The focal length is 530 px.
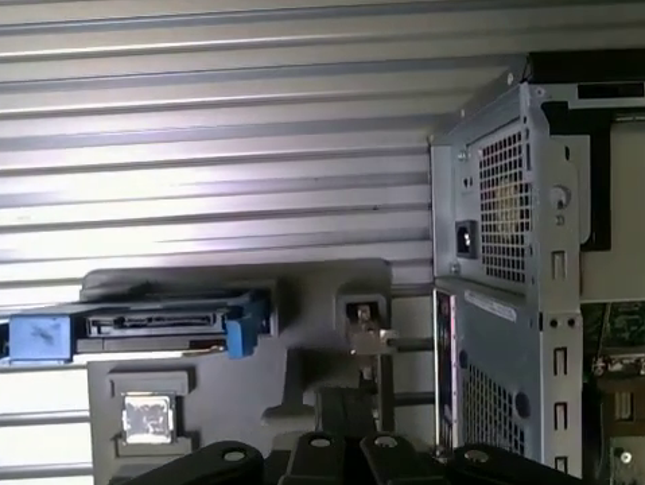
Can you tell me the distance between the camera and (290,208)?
0.377 metres

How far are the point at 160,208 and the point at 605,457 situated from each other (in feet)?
1.184

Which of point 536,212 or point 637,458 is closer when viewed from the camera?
point 536,212

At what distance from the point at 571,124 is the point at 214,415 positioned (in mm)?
289

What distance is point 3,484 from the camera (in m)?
0.374

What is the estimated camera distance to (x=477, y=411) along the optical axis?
0.289m

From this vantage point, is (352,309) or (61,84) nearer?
(352,309)

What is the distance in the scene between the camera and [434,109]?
0.379 meters

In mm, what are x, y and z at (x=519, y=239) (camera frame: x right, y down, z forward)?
(95, -2, 262)

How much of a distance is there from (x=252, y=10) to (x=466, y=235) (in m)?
0.213

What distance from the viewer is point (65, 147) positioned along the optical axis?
0.372m

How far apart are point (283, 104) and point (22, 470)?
0.327m

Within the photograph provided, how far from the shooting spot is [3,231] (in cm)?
37.2

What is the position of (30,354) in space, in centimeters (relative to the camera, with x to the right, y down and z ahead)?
(-12.2, 4.7, 21.6)

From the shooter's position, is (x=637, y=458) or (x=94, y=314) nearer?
(x=94, y=314)

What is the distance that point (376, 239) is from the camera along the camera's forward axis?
0.380 m

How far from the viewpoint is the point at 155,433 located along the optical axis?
35.7 centimetres

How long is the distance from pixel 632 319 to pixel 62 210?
1.338ft

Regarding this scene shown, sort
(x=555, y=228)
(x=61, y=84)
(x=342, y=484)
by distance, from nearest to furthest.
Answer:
(x=342, y=484) → (x=555, y=228) → (x=61, y=84)

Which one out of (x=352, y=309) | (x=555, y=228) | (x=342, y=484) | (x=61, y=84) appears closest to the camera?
(x=342, y=484)

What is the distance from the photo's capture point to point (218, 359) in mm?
370

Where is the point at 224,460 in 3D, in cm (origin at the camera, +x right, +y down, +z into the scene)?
(-2.0, 4.4, 10.5)
